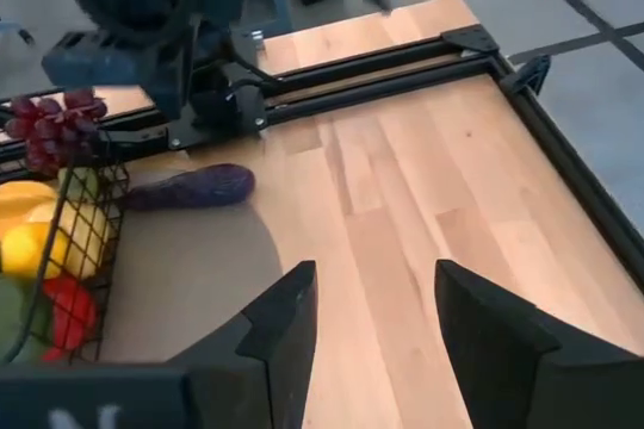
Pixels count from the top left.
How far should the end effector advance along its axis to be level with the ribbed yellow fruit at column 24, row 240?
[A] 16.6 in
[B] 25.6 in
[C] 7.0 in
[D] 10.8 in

C

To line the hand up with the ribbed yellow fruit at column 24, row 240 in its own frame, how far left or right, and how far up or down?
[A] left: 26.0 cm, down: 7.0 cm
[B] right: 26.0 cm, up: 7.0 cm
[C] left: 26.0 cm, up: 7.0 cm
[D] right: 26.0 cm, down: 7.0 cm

A

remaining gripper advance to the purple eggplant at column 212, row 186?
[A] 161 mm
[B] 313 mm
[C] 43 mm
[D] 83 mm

B

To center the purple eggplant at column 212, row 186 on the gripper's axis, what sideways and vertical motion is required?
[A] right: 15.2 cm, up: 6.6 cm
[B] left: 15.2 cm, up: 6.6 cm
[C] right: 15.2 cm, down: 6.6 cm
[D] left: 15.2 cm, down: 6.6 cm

D

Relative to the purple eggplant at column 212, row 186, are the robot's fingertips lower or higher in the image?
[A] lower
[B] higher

A

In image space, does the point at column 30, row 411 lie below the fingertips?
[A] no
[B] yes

B

